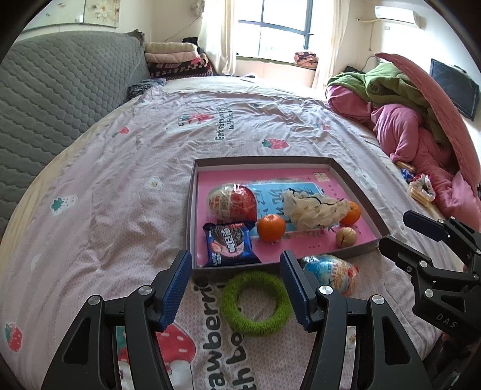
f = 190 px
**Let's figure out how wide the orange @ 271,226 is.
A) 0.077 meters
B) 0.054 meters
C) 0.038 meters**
C

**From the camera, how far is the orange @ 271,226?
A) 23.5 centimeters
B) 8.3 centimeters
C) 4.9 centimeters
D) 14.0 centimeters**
A

